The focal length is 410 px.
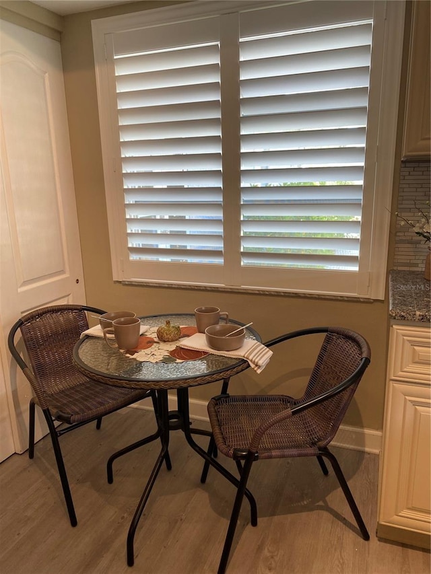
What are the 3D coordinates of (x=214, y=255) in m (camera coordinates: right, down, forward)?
(-0.01, -0.18, 2.29)

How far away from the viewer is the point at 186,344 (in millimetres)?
1623

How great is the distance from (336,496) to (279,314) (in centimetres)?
91

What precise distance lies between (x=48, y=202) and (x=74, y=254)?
36cm

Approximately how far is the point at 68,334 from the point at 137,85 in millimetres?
1416

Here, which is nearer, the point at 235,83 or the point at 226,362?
the point at 226,362

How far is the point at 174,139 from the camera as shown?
2.21 meters

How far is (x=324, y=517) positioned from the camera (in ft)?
5.79

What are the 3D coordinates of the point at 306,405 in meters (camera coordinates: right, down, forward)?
(0.32, 0.41, 1.41)

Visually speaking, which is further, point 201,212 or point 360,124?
point 201,212

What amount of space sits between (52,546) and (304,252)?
1.73m

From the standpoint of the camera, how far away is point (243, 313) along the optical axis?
2.31 m

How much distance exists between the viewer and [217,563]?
1565 mm

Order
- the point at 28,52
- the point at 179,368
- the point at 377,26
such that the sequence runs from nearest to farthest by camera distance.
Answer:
1. the point at 179,368
2. the point at 377,26
3. the point at 28,52

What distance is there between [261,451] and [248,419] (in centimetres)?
24

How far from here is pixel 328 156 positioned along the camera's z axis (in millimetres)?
1968

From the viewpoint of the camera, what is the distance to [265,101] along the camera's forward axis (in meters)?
2.00

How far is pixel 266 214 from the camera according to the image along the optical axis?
2.14m

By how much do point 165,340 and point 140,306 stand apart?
2.90 ft

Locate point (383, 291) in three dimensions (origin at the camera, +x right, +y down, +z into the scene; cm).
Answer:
(83, 2, 201)

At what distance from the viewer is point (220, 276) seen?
7.57ft

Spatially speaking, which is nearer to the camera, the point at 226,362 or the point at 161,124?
the point at 226,362

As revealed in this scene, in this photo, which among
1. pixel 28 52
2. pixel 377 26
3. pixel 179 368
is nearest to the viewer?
pixel 179 368
